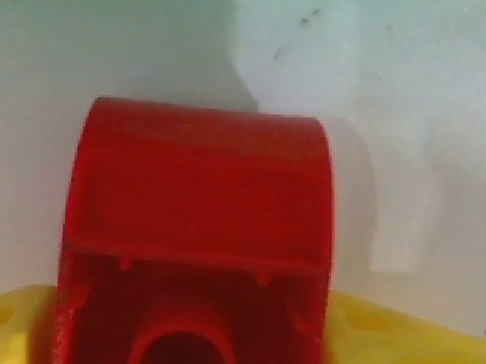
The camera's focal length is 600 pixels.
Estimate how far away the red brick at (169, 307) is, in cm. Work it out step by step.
Physical size: about 3.2 cm
Edges: (57, 297), (323, 322)
Size in pixels = sqrt((323 - 57)^2 + (322 - 297)^2) = 267 px
Distance from the camera = focal length * physical size / size in pixels = 600 * 3.2 / 267 = 7.2 cm
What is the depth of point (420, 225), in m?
0.09
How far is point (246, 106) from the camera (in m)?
0.09
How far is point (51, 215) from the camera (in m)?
0.09
